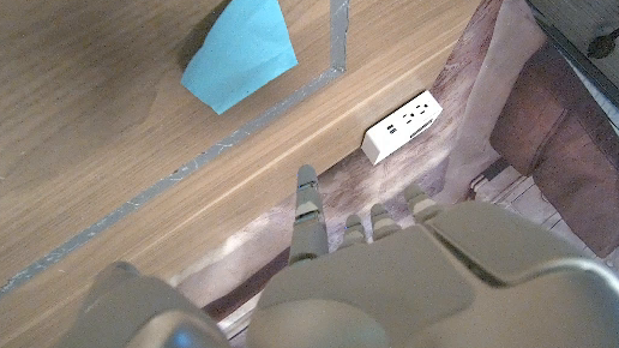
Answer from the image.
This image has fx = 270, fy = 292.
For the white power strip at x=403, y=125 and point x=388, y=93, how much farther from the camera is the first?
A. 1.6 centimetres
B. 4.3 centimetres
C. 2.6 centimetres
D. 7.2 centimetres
D.
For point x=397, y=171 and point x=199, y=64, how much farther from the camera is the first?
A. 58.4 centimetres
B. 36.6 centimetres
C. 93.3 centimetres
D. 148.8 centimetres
B.
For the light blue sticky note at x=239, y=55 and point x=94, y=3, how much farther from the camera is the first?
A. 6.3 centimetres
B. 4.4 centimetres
A.
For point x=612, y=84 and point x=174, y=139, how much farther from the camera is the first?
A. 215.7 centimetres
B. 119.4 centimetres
B.
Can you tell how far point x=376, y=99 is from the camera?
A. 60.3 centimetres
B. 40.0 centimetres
B.
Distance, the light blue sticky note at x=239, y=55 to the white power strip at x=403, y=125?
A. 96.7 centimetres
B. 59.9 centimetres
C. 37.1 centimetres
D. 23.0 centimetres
C.
